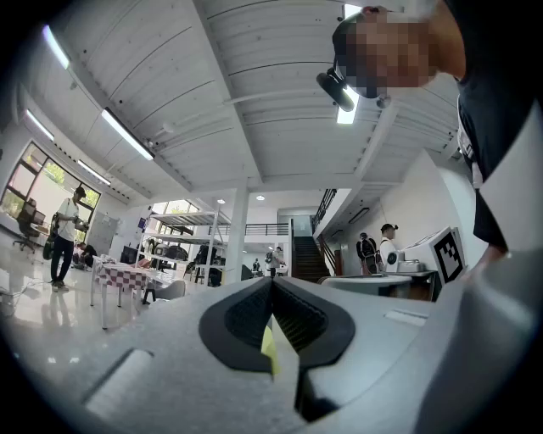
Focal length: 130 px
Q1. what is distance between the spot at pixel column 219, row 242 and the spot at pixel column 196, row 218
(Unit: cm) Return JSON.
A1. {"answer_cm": 72.8}

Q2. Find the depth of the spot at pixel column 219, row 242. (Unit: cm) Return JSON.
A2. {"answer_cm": 226.5}

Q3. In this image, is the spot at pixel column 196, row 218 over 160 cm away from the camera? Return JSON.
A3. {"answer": true}

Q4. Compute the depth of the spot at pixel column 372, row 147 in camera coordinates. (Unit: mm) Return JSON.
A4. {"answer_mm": 1748}

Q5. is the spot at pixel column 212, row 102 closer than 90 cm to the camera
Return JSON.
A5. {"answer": false}

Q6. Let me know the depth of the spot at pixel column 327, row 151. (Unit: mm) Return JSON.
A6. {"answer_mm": 2123}

